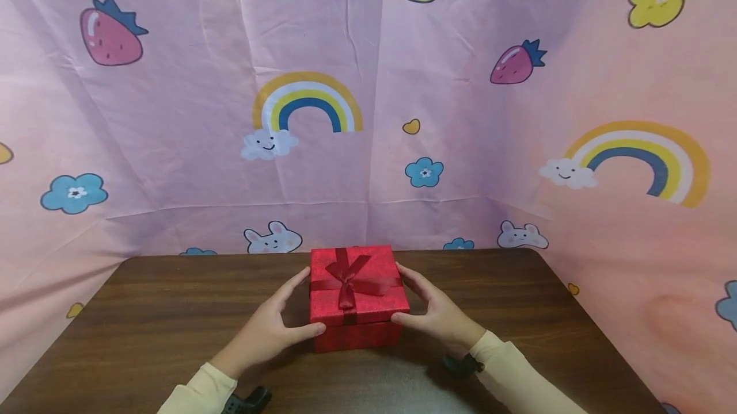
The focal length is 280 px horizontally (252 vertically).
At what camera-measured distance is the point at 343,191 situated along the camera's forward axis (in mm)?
582

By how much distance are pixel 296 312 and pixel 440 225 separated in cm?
39.1

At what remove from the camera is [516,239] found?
0.75 m

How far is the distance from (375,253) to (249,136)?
0.33 m

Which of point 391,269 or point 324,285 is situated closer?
point 324,285

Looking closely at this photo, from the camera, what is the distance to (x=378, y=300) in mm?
425

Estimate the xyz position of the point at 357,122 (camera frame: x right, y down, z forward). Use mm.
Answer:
(-39, -167, 495)

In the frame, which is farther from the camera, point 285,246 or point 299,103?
point 285,246

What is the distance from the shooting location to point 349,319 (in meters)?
0.41

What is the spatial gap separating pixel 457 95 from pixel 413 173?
0.18 m

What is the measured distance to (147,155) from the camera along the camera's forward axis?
0.49m

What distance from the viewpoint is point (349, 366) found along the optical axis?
470mm

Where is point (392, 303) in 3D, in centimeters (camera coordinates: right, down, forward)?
(2.1, 16.9, 43.0)

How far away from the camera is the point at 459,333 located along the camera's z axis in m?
0.40

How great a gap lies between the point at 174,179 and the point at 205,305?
279 mm

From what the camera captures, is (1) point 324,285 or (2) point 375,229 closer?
(1) point 324,285

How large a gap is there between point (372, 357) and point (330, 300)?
172 millimetres

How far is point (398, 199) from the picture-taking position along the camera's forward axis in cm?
61.5

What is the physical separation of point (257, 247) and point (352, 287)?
0.33 metres

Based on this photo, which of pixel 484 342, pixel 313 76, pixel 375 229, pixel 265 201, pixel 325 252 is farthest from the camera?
pixel 375 229

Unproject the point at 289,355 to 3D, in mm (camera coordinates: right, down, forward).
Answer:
(-152, 281, 467)

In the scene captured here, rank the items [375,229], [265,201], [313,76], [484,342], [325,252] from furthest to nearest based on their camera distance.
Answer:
[375,229], [265,201], [325,252], [313,76], [484,342]

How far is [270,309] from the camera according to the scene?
39.4 cm
